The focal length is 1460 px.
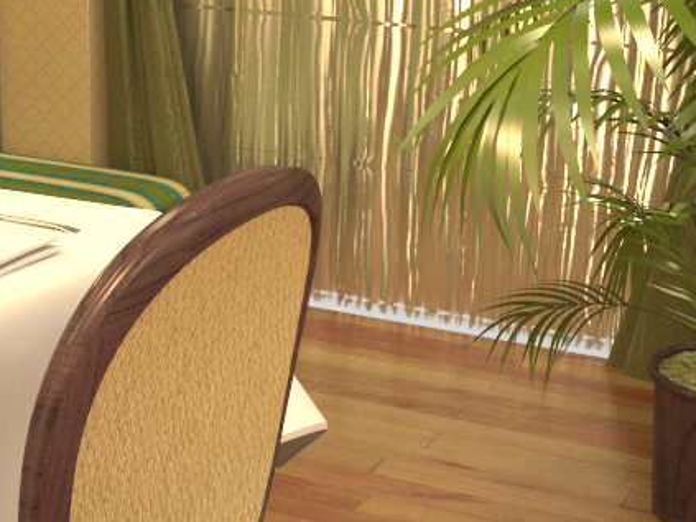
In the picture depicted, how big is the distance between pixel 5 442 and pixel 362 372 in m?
2.04

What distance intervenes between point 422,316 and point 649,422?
838 mm

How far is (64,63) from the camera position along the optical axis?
4001 mm

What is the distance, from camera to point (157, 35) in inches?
153

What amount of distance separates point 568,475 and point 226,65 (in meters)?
1.62

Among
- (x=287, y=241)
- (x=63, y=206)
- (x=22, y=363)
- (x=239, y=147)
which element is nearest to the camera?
(x=287, y=241)

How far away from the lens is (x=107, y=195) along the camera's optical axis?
369 cm

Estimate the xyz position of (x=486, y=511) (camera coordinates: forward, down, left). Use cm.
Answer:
(278, 48, -27)

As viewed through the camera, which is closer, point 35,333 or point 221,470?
point 221,470

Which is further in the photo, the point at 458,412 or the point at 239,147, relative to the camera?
the point at 239,147

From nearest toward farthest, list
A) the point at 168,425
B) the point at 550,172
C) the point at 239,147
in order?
the point at 168,425, the point at 550,172, the point at 239,147

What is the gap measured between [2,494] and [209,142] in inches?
104

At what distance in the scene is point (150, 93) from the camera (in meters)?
3.93

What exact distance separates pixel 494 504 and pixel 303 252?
1.56 metres

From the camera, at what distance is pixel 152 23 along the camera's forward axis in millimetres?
3884

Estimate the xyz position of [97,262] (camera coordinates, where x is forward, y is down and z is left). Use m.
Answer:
(1.66, 0.00, 0.28)

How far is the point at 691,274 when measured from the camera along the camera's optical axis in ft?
8.95

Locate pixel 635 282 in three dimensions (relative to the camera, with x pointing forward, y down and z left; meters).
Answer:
(3.15, 0.05, -0.63)

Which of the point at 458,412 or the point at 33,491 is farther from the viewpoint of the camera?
the point at 458,412

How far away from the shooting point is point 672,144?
7.91 feet

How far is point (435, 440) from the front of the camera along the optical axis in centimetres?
311

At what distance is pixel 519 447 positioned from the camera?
10.1 feet

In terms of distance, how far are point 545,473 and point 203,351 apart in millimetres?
1835
